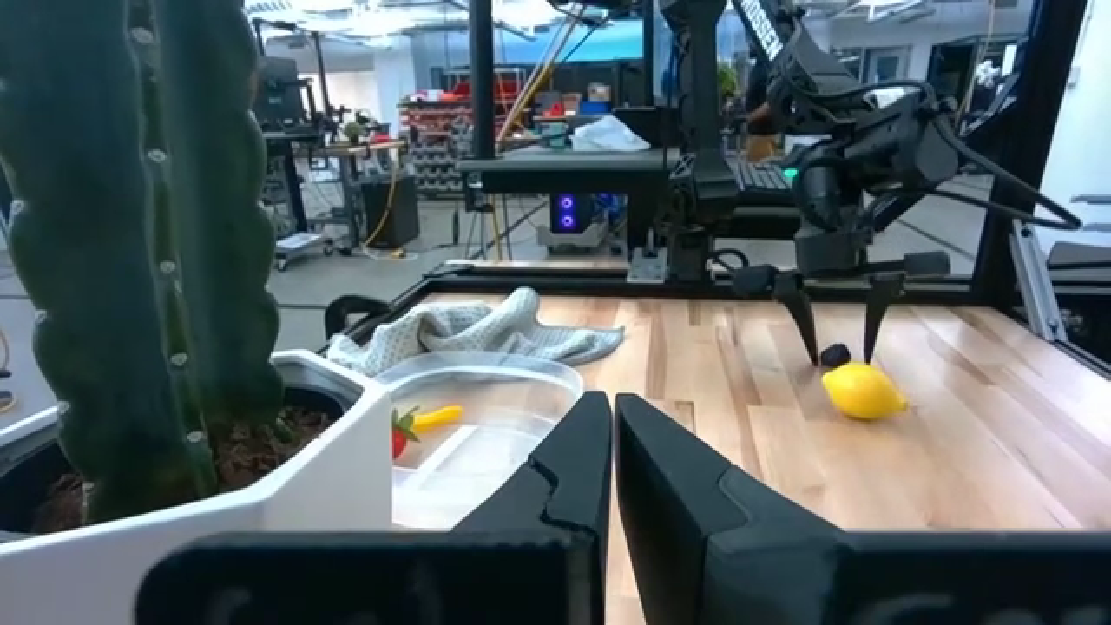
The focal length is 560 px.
If the small strawberry at (407,436)'s image x-coordinate (increasing rightward) were mistakenly reported using the yellow lemon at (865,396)'s, would the value be too large or too small?
too large
Looking through the back of a transparency of this image, is the yellow lemon on the right or left of the small strawberry at (407,436)?
left
